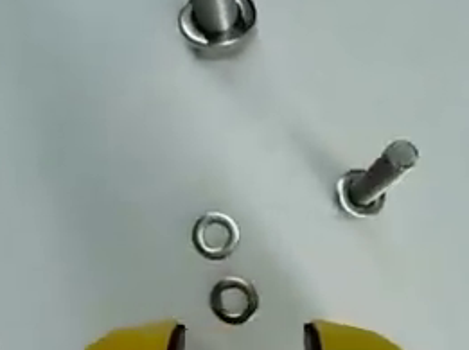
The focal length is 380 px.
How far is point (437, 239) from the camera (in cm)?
14.6
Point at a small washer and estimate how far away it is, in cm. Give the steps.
Location: (212, 219)
Endpoints: (199, 218), (232, 251)
Size in the image = √((232 − 199)² + (251 − 218)²) = 47 px
Physical size ≈ 2.0 cm
Depth = focal length × physical size ÷ size in the image = 380 × 2.0 ÷ 47 = 16.2 cm
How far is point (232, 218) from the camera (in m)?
0.158
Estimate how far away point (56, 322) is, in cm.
15.1
